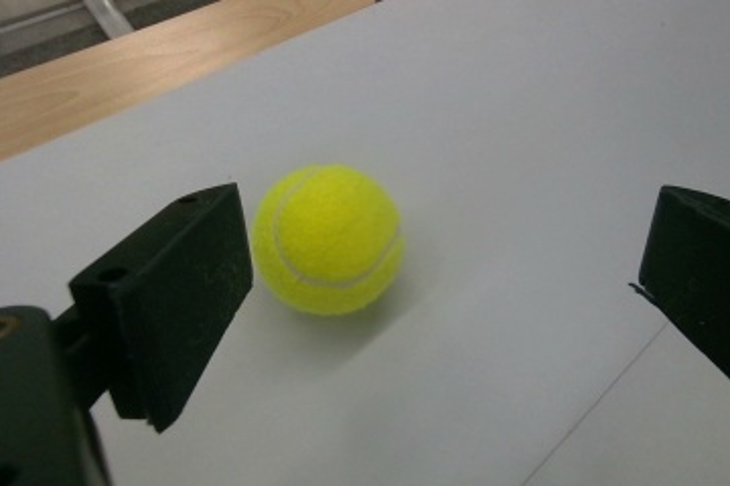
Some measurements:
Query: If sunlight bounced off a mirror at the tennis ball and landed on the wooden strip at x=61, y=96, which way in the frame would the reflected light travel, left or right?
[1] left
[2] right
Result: [1] left
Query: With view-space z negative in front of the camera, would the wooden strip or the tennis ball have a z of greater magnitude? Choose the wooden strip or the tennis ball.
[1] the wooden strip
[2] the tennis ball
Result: [1] the wooden strip
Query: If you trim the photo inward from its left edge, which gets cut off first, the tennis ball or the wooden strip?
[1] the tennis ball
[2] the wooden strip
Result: [2] the wooden strip
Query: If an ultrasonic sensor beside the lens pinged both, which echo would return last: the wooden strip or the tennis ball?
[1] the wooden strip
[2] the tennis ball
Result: [1] the wooden strip
